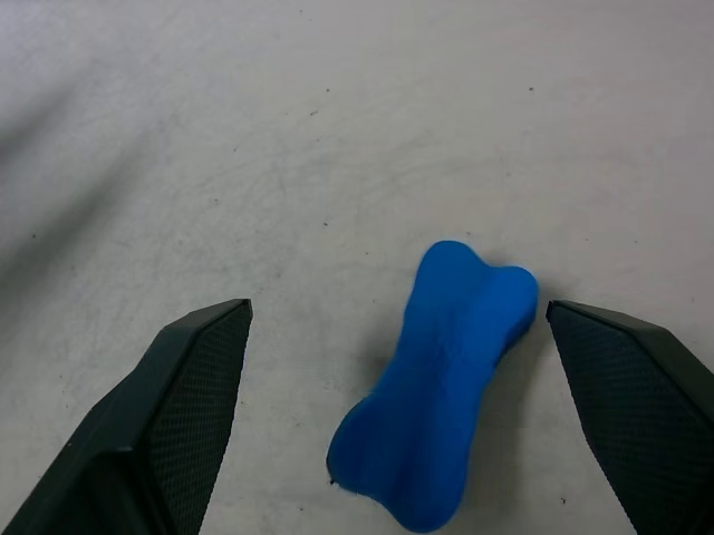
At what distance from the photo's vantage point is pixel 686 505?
0.202 feet

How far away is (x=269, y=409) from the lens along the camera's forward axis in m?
0.13

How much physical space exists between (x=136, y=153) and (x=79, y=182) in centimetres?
2.8

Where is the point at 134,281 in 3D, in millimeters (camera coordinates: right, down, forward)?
(-83, 5, 167)

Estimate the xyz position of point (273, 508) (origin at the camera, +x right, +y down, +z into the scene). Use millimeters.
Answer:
(-20, 64, 116)

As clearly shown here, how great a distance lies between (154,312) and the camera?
0.16m

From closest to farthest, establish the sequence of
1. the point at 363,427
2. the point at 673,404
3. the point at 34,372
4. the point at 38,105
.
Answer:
the point at 673,404 → the point at 363,427 → the point at 34,372 → the point at 38,105

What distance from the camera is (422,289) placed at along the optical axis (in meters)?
0.12

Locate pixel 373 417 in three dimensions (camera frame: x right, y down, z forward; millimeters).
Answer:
(5, 35, 102)

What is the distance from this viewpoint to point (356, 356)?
135 mm

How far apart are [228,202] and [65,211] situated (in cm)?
7.6

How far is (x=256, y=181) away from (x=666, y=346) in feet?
0.48

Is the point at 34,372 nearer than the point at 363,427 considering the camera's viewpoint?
No

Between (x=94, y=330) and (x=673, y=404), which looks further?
(x=94, y=330)

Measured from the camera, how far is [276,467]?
0.12 meters

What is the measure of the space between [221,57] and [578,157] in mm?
174

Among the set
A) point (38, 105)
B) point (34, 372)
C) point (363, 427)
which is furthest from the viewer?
point (38, 105)

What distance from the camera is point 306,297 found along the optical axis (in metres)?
0.15

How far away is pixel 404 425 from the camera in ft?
0.33

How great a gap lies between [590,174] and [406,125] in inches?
2.73

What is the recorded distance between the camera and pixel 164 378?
2.55 inches

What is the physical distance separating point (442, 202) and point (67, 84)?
0.705ft
